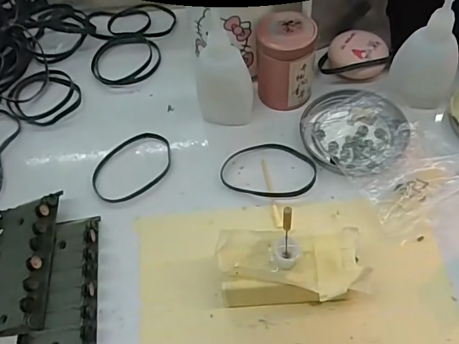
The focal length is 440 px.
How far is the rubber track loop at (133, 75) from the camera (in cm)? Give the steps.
Edges: (91, 61), (160, 61)
Physical size ≈ 6.5 cm
Apparent size = 160 - 91 = 69 px
Depth = focal length · physical size / apparent size = 440 · 6.5 / 69 = 41.4 cm
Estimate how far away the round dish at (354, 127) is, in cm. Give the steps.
Edges: (300, 132), (410, 132)
Physical size ≈ 8.4 cm
Apparent size = 410 - 300 = 110 px
Depth = focal length · physical size / apparent size = 440 · 8.4 / 110 = 33.6 cm
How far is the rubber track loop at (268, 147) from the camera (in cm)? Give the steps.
Edges: (222, 164), (316, 177)
Physical size ≈ 7.1 cm
Apparent size = √((316 - 222)² + (177 - 164)²) = 95 px
Depth = focal length · physical size / apparent size = 440 · 7.1 / 95 = 32.9 cm
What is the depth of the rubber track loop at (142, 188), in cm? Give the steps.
Edges: (95, 192), (169, 143)
Physical size ≈ 6.9 cm
Apparent size = √((169 - 95)² + (192 - 143)²) = 89 px
Depth = focal length · physical size / apparent size = 440 · 6.9 / 89 = 34.1 cm
